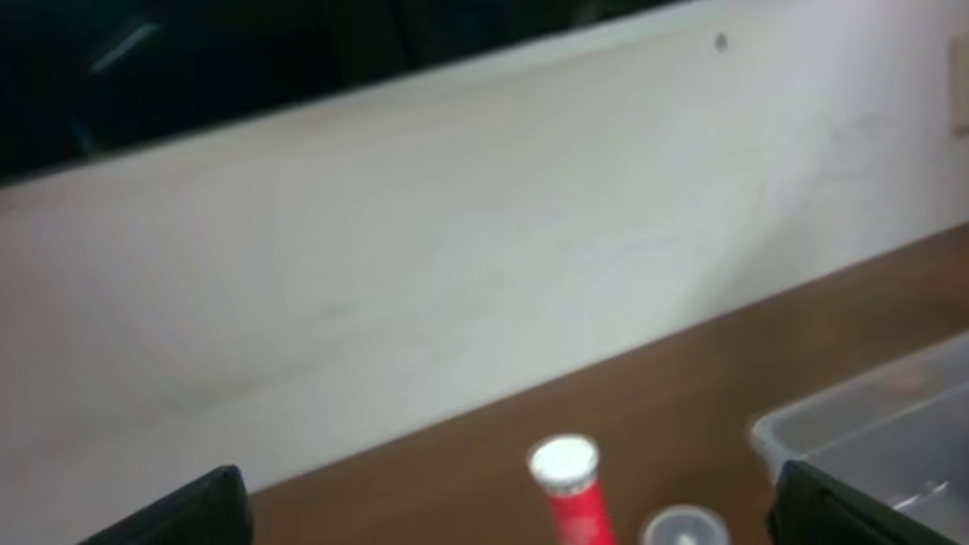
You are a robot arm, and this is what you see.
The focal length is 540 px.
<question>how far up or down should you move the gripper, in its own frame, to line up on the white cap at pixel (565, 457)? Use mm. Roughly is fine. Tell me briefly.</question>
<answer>It's 121mm down.</answer>
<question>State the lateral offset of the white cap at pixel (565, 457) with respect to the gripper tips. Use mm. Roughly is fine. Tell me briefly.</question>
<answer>Something like 25mm to the right.</answer>
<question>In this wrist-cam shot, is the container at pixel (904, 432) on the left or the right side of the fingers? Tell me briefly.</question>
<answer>Looks like right.</answer>
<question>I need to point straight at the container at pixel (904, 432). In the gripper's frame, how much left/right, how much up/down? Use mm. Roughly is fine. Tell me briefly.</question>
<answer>Shift 251mm to the right and 155mm down.</answer>
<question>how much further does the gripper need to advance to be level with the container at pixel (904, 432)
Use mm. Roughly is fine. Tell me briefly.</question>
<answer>203mm ahead.</answer>
